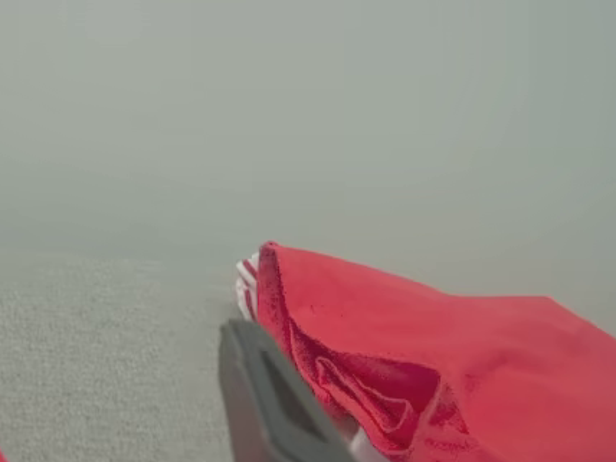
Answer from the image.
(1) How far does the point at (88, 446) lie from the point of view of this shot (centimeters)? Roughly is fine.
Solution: Approx. 26cm
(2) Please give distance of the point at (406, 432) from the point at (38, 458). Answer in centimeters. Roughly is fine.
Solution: Approx. 13cm
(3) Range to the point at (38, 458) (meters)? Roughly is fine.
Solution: Approx. 0.24m
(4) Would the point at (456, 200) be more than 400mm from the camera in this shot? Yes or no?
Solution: Yes
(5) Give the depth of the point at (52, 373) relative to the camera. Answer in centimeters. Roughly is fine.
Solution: Approx. 29cm
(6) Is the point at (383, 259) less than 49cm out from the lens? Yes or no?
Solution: No
